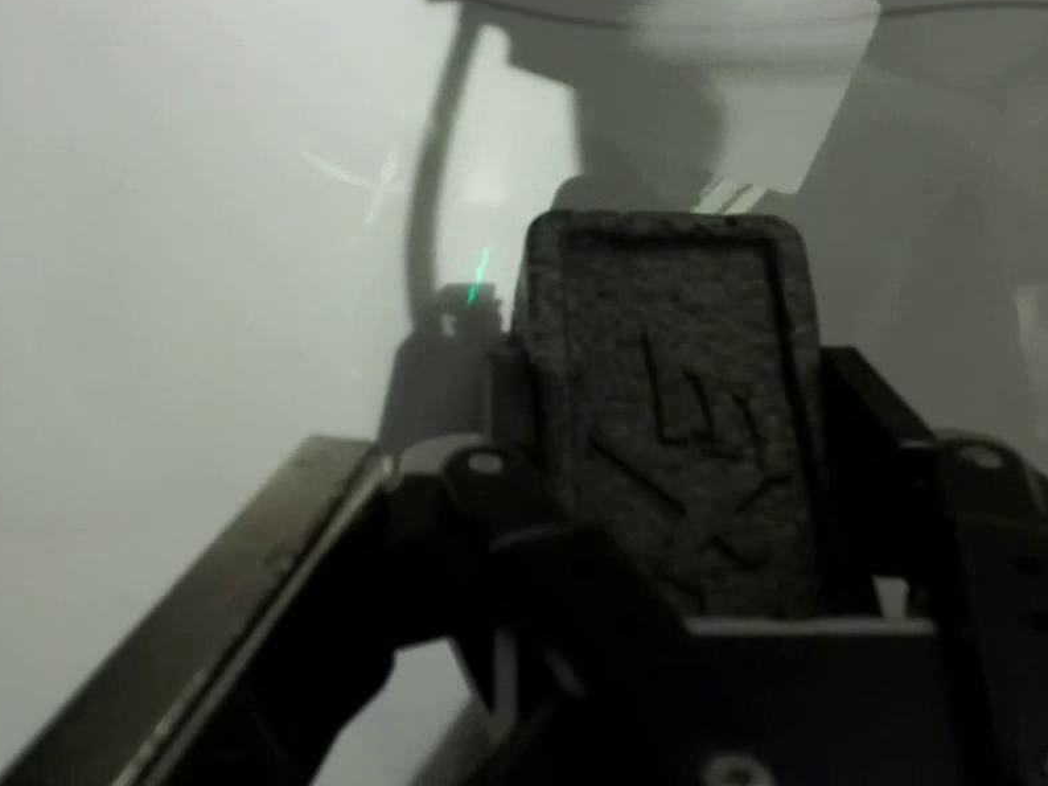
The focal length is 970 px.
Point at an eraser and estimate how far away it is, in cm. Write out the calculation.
Position in the image: (682, 322)
Endpoints: (536, 415), (818, 412)
Size in pixels = √((818 - 536)² + (415 - 412)²) = 282 px
Real size ≈ 4.3 cm
Distance = focal length × real size / size in pixels = 970 × 4.3 / 282 = 14.8 cm
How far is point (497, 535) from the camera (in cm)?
10.2
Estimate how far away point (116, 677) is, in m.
0.085
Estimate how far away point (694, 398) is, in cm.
14.5
